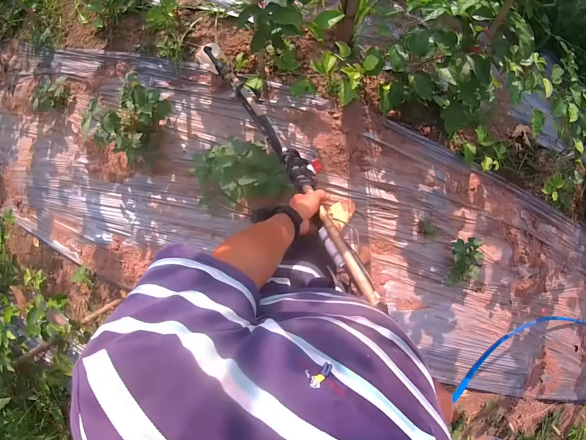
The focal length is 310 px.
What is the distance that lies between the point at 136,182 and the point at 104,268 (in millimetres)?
445

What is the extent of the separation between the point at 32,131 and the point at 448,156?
2229 mm

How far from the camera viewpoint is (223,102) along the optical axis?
1.252 meters

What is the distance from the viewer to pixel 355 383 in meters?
0.213

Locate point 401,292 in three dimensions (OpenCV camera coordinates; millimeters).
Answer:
(464, 311, 1259)

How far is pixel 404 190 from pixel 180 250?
3.627ft

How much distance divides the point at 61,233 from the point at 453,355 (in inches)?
79.16

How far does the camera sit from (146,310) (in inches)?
8.29

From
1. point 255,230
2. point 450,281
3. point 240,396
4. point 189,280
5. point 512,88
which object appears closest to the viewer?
point 240,396

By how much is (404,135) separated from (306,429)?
1268 mm

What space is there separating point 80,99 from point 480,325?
2281mm

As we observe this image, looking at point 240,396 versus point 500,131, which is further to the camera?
point 500,131

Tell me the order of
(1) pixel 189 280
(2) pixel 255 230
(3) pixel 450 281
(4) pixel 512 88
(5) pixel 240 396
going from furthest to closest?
(3) pixel 450 281, (4) pixel 512 88, (2) pixel 255 230, (1) pixel 189 280, (5) pixel 240 396

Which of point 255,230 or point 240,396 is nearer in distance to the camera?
point 240,396

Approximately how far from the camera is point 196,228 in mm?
1280

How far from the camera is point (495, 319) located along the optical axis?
1.196 m

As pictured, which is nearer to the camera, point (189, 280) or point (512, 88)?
point (189, 280)

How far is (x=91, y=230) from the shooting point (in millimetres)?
1261

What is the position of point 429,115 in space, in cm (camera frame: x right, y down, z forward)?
(61.5, -46.1, 124.8)

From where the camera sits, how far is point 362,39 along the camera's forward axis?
1188 millimetres

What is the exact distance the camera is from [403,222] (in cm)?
128.5

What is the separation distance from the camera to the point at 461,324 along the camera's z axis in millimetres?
1213

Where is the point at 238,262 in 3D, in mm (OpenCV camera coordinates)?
(-71, 56, 401)
